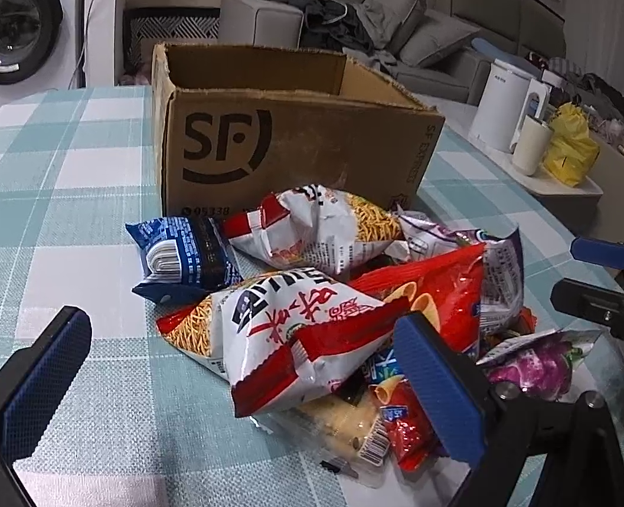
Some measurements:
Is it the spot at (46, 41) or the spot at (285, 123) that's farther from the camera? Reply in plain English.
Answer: Between the spot at (46, 41) and the spot at (285, 123), the object deeper in the scene is the spot at (46, 41).
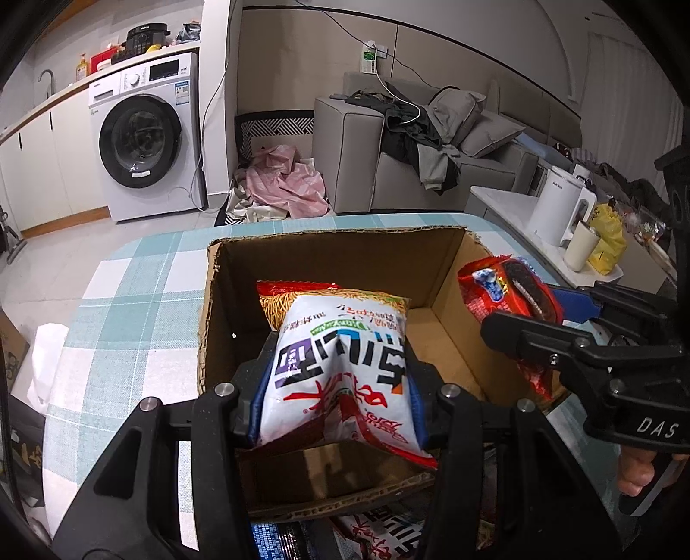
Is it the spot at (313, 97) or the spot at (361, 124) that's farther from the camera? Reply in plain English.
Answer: Between the spot at (313, 97) and the spot at (361, 124), the object deeper in the scene is the spot at (313, 97).
